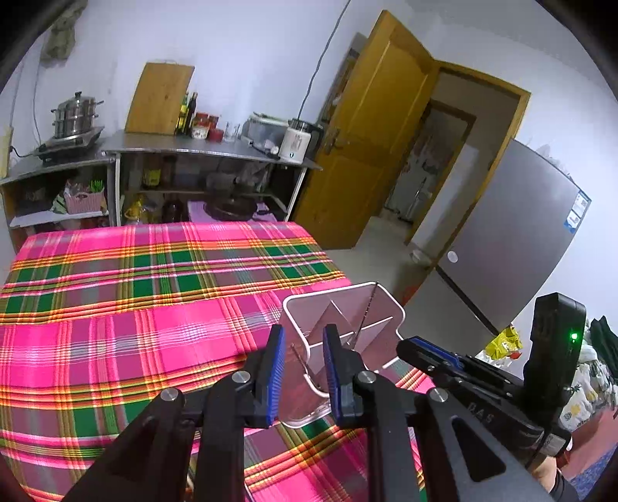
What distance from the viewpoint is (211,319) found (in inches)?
12.89

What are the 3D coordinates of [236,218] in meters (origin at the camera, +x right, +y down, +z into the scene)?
(-0.384, -0.285, 1.256)

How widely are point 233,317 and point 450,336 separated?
108.7 centimetres

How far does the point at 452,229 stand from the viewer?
8.077ft

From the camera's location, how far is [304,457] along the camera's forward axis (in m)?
0.217

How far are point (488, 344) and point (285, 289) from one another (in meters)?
1.023

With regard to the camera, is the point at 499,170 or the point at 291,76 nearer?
the point at 499,170

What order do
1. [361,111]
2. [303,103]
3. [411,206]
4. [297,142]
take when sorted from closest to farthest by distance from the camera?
1. [297,142]
2. [361,111]
3. [303,103]
4. [411,206]

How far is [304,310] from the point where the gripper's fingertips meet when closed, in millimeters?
120

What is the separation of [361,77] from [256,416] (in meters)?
1.613

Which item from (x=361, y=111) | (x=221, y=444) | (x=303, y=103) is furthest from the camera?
(x=303, y=103)

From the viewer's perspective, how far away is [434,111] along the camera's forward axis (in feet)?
8.170

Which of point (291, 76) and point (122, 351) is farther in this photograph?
point (291, 76)

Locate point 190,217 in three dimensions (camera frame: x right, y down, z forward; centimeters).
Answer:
(-64.3, -29.3, 118.6)

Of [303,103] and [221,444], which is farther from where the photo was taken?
[303,103]

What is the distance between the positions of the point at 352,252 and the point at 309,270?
5.763 ft

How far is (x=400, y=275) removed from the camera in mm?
2234

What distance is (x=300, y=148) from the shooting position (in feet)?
3.802

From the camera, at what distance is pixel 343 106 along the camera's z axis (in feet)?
3.833

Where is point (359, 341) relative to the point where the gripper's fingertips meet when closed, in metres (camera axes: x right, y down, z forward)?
(0.063, 0.050, 0.140)

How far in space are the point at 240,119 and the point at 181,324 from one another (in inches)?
56.75

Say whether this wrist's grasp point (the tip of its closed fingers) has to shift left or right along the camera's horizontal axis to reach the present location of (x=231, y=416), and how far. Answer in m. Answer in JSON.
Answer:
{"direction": "left", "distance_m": 0.022}

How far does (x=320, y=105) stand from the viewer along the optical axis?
145.0cm

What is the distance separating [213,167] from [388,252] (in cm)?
201.5

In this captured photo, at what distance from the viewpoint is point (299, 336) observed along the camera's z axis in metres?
0.194

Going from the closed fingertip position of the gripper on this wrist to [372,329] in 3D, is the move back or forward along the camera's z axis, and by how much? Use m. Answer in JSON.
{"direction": "forward", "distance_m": 0.140}

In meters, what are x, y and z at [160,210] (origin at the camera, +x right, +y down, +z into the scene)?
(-0.949, -0.392, 1.305)
